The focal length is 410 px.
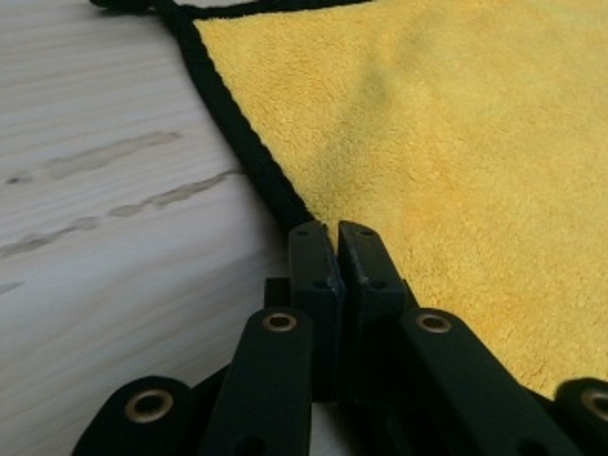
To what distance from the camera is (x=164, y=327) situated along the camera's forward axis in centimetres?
12.0

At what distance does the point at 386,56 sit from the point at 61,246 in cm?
15.4

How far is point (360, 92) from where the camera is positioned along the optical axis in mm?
173

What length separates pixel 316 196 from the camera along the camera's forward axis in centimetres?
13.6

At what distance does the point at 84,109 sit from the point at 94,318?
7.9 centimetres

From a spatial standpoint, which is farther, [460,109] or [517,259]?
[460,109]

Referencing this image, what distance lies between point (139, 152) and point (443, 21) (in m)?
0.17

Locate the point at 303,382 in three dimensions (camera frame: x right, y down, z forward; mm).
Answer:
(0, 22, 58)

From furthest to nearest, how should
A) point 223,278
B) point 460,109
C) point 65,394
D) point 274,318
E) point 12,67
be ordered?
point 460,109 > point 12,67 > point 223,278 > point 65,394 > point 274,318

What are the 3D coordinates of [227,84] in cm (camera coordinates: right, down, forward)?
(-3.1, -5.7, 16.4)

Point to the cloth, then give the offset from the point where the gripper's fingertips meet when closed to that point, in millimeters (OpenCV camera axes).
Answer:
(508, 143), offset (81, -44, 65)

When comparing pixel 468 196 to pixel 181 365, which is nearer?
pixel 181 365

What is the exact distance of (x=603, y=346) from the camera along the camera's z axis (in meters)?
0.12

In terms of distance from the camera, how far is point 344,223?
11.0 cm

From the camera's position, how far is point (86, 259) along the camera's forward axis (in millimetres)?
124

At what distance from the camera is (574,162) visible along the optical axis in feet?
0.60

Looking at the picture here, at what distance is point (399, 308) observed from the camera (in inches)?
3.11

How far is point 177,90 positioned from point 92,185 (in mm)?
52
